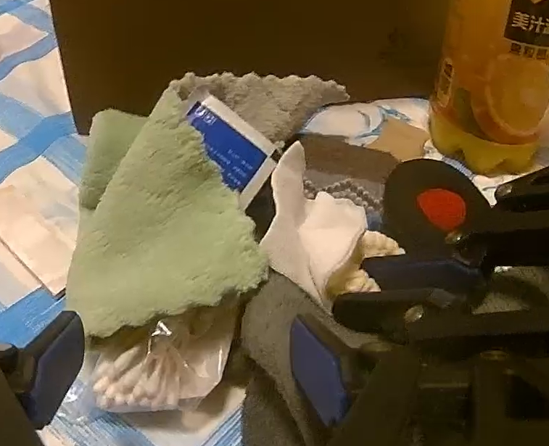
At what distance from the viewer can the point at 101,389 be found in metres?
0.206

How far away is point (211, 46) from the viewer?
32.5cm

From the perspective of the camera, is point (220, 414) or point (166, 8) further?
point (166, 8)

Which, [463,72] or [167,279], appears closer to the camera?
[167,279]

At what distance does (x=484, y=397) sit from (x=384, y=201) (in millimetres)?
193

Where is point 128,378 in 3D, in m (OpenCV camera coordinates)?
(-0.056, 0.062, 0.204)

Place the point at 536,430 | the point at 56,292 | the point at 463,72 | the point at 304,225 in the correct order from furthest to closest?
the point at 463,72 > the point at 56,292 > the point at 304,225 > the point at 536,430

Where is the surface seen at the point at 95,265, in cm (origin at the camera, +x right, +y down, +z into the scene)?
(-7.4, 1.8, 21.5)

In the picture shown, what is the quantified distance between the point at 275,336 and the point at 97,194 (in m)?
0.129

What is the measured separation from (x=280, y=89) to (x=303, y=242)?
4.08 inches

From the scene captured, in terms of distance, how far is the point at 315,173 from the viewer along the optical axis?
28.8 centimetres

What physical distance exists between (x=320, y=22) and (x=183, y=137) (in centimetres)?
16.4

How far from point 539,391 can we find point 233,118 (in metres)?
0.184

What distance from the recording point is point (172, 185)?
0.712 feet

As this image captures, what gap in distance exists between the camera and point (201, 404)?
0.226 m

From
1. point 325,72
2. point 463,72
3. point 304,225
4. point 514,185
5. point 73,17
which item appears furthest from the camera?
point 325,72

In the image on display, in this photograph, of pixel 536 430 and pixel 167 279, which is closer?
pixel 536 430

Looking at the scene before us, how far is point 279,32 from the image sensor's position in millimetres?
330

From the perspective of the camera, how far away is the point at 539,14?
267 millimetres

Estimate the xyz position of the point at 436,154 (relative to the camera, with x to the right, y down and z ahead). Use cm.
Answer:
(11.4, -4.6, 36.3)

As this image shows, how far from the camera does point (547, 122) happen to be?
1.291ft

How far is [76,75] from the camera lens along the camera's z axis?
315 mm

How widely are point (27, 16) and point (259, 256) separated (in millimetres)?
427
